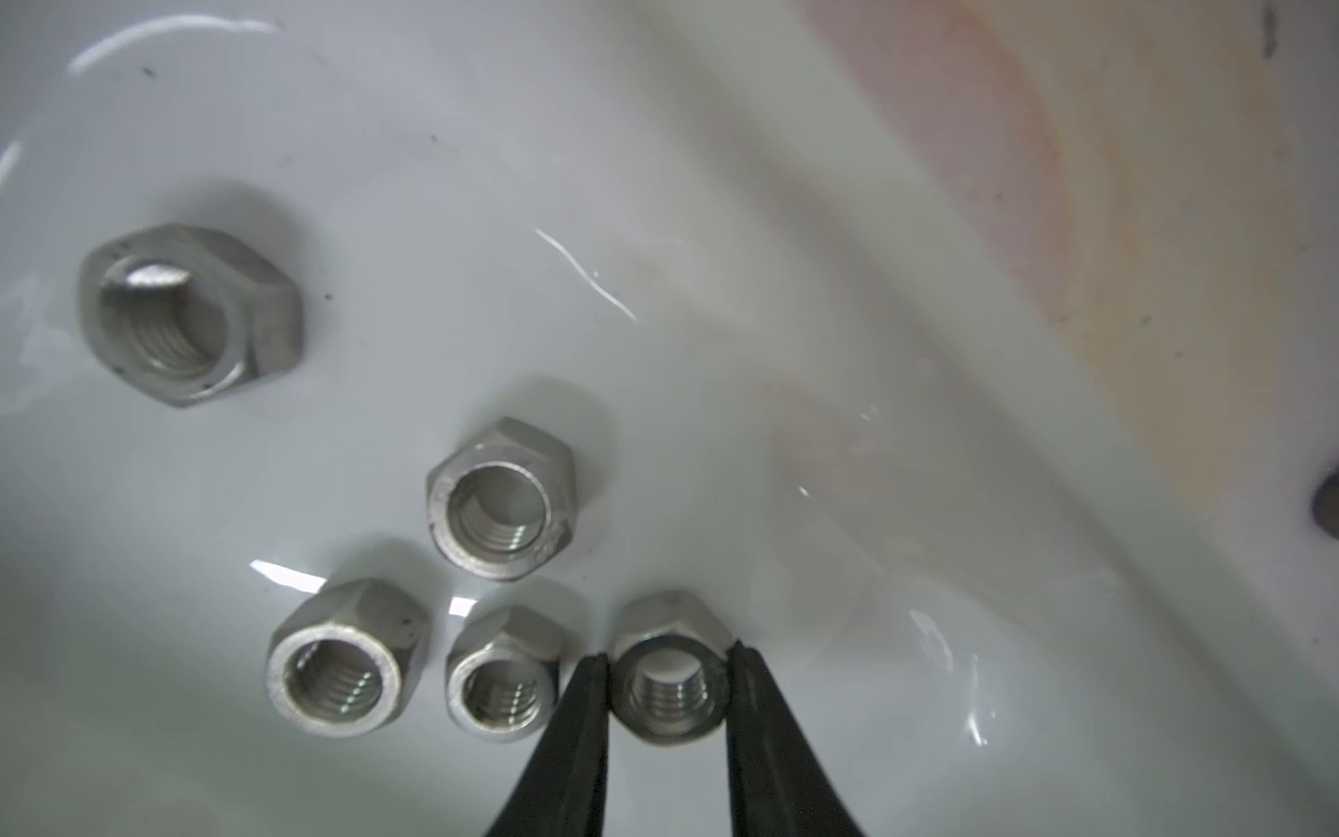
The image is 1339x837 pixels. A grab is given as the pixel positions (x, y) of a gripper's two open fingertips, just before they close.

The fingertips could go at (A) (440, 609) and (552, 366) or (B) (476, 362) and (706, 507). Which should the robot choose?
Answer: A

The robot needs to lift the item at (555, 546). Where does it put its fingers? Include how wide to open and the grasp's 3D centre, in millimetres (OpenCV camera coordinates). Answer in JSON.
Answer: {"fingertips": [[377, 431], [623, 557]], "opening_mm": 50, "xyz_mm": [-29, 15, 88]}

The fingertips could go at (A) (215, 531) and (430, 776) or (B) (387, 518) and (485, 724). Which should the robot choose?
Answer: A

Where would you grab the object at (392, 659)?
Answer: [[351, 801], [364, 468]]

